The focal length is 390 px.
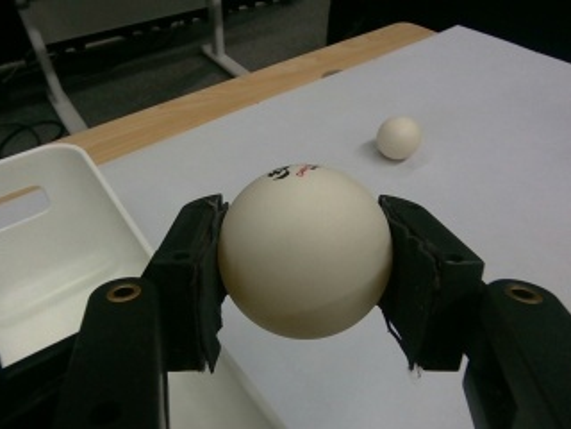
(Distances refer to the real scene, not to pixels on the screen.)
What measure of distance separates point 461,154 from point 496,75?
19.9 centimetres

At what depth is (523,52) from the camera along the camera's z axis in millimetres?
566

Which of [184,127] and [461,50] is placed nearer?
[184,127]

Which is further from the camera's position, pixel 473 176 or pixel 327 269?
pixel 473 176

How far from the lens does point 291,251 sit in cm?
6.9

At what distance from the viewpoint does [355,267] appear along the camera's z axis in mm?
71

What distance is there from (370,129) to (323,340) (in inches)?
9.73

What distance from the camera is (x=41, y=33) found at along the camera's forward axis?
4.617ft

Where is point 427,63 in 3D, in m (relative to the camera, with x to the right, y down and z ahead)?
(0.191, -0.204, 0.533)

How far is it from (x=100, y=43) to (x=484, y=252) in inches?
86.84

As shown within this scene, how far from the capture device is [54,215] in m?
0.243

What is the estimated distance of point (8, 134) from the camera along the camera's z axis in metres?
1.450

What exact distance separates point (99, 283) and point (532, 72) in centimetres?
57.2

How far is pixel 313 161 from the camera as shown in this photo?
0.374 m

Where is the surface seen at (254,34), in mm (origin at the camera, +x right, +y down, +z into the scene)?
(-177, -1002, 2153)

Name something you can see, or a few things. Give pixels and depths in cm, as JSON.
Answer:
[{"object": "cream-white ball", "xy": [306, 252], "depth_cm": 6.8}]

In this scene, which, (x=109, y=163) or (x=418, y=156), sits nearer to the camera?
(x=109, y=163)

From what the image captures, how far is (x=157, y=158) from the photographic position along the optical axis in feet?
1.200
